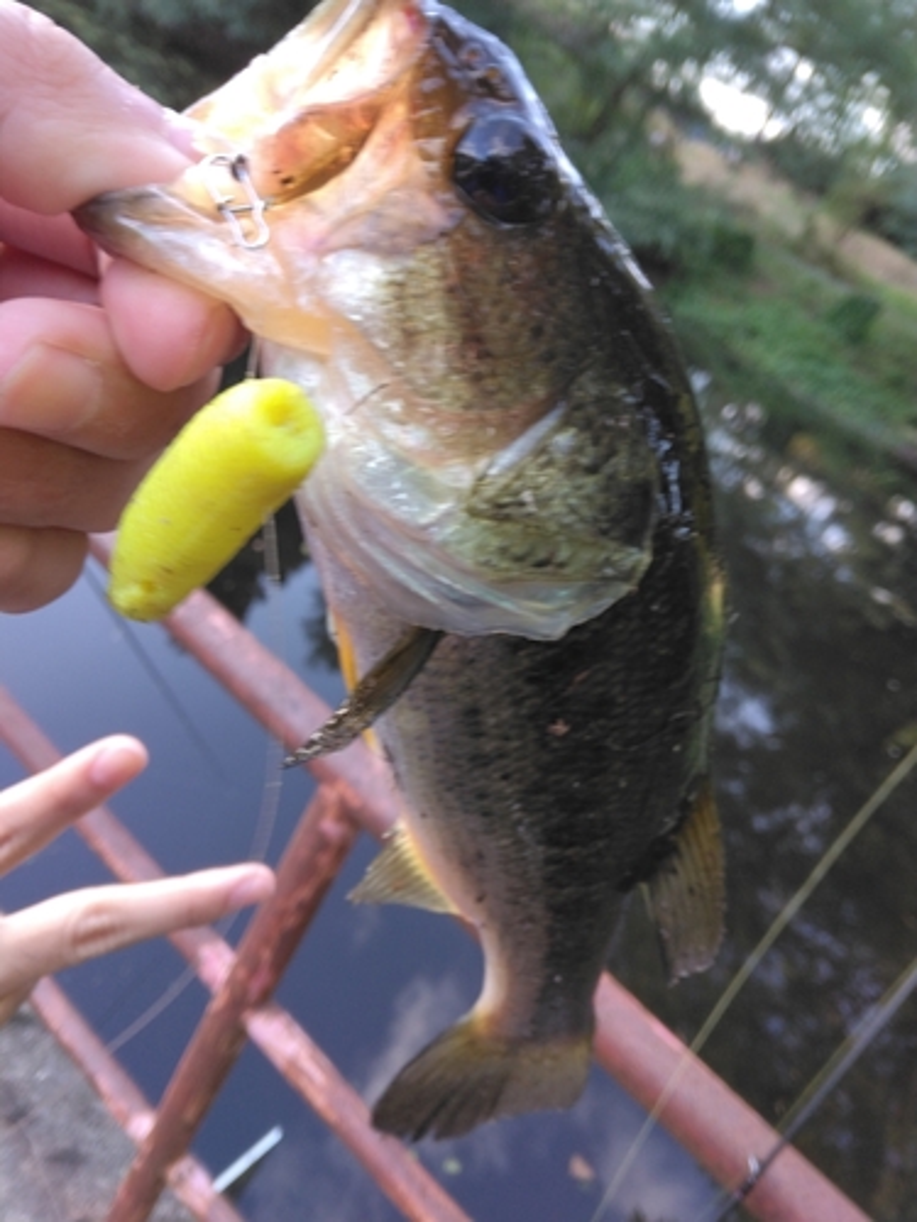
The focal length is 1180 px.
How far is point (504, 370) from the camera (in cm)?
23.4
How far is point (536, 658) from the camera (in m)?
0.264
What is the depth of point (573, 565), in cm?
24.0
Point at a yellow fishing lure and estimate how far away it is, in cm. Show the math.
Pixel: (211, 492)
Opposite edges: (116, 607), (299, 389)
Span in pixels = sqrt((299 - 116)^2 + (607 - 389)^2) = 285 px
Physical span: about 4.8 cm
Depth = focal length * physical span / span in pixels = 1180 * 4.8 / 285 = 19.9 cm
